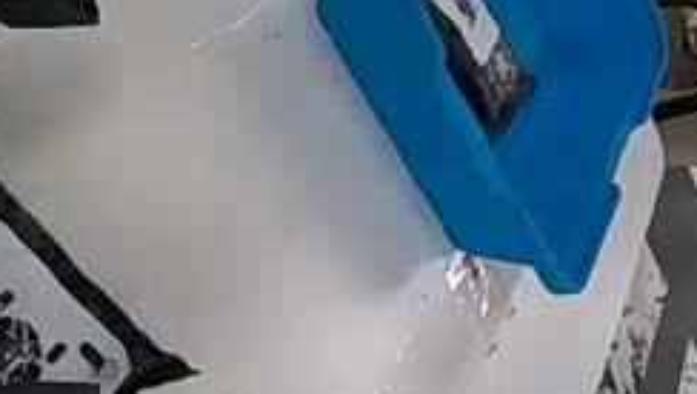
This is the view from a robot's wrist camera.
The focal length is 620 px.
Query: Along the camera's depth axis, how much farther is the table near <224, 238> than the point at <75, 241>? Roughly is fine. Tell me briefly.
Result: 50 millimeters.
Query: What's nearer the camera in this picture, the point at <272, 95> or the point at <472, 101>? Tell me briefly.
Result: Going with the point at <272, 95>.
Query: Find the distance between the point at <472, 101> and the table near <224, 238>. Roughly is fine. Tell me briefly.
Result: Roughly 186 millimeters.
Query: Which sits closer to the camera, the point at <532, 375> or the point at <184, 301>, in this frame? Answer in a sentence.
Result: The point at <184, 301> is nearer.
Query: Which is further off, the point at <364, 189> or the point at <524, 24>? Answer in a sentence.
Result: The point at <524, 24> is deeper.
